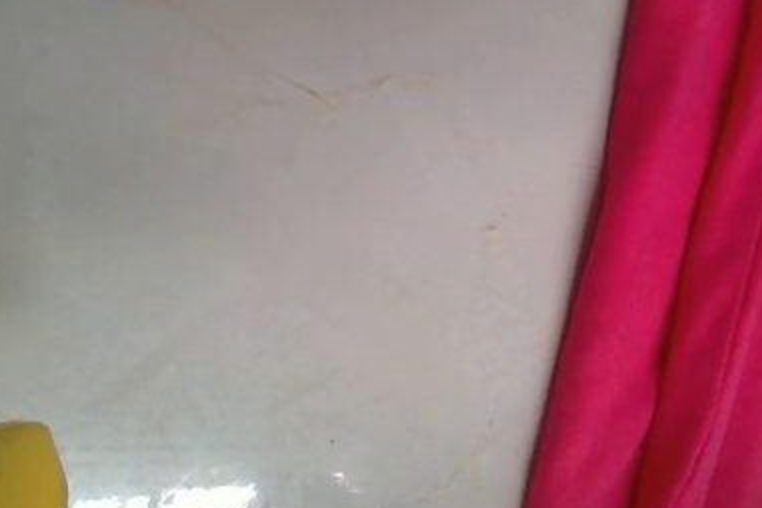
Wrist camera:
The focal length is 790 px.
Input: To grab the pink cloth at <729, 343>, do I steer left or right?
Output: right
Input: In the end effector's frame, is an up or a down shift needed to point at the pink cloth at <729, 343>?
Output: down
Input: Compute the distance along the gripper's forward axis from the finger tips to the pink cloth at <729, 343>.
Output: 92mm
